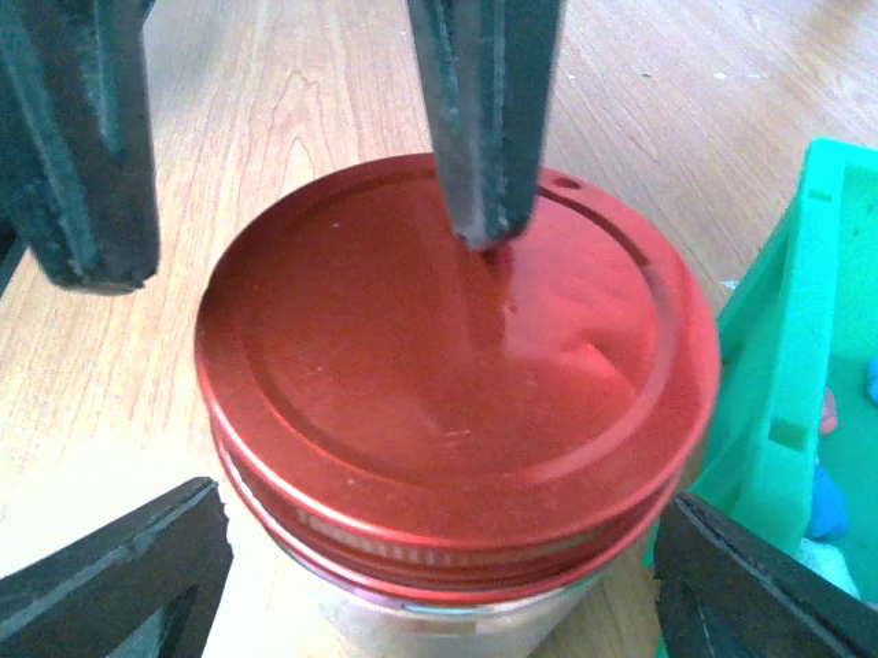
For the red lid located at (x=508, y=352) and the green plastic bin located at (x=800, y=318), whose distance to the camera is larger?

The green plastic bin.

